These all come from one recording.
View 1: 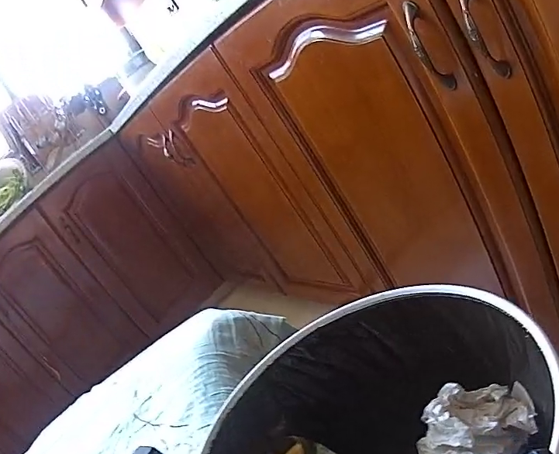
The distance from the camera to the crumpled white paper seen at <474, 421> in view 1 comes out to 22.2 centimetres.
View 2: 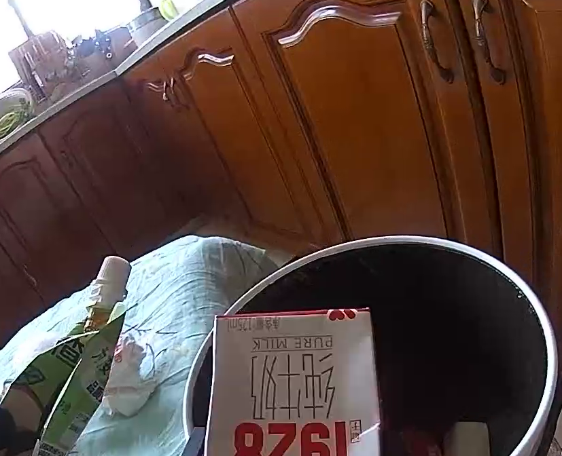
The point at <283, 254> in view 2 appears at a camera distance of 124.4 centimetres.
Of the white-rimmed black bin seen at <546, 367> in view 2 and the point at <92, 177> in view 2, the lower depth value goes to the white-rimmed black bin seen at <546, 367> in view 2.
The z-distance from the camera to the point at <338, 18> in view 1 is 56.3 centimetres.
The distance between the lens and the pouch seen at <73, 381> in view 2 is 13.6 centimetres.
